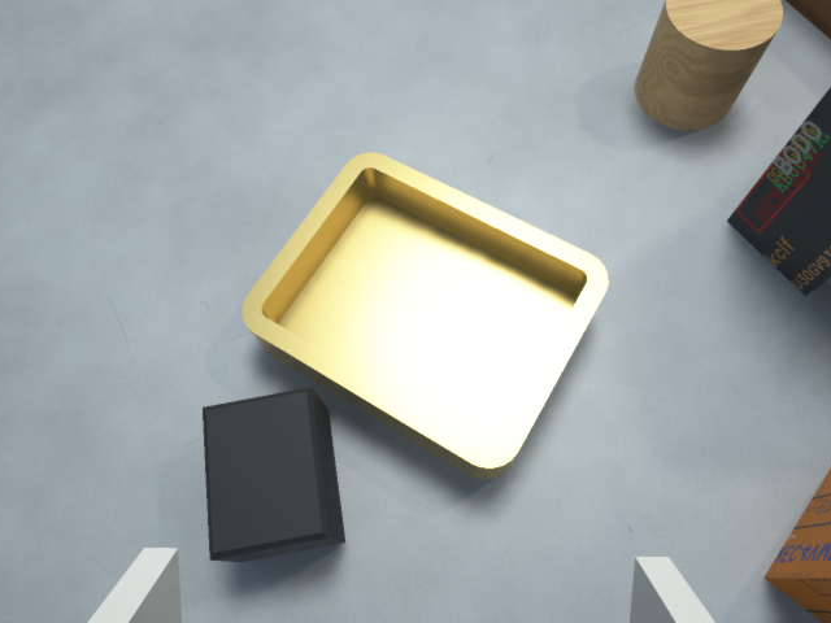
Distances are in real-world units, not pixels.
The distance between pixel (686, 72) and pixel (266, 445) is 18.3 cm.
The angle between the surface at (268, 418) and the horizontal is 0 degrees.
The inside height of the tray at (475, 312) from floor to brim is 1.8 cm.
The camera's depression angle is 67 degrees.
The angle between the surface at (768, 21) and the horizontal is 0 degrees.
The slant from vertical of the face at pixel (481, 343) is 90 degrees.
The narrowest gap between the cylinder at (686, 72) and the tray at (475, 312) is 7.7 cm.
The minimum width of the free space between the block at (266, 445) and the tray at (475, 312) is 0.5 cm.
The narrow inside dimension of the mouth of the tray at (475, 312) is 6.2 cm.
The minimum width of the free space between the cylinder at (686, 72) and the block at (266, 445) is 16.3 cm.
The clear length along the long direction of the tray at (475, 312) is 8.2 cm.
